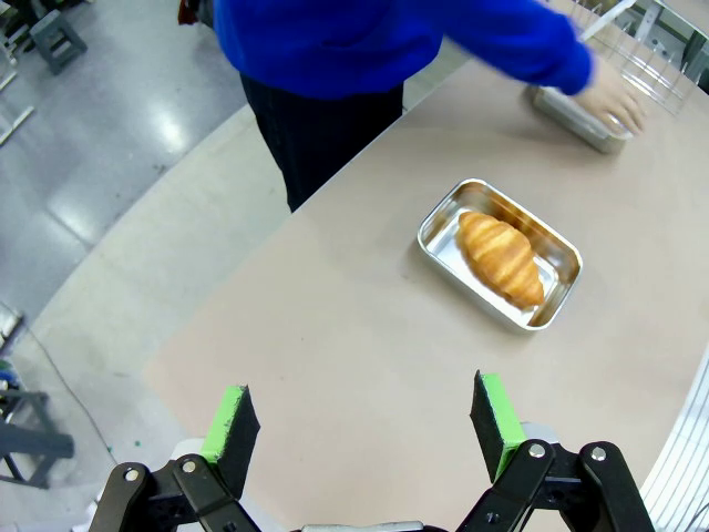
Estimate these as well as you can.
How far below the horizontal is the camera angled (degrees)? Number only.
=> 67
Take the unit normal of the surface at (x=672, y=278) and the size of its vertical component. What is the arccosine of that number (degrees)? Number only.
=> 0
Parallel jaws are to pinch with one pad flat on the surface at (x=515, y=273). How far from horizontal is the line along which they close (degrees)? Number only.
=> 65
